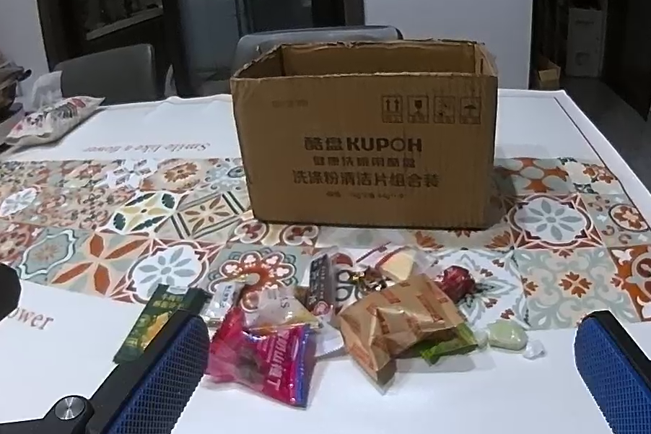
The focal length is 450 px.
Planning a pinch grasp on the cardboard box near 376,134: how wide is it?
A) 227 millimeters
B) 492 millimeters

A)

Please tell me the depth of the pale green candy as seen from the camera.
A) 568 millimeters
B) 1103 millimeters
C) 293 millimeters
D) 151 millimeters

C)

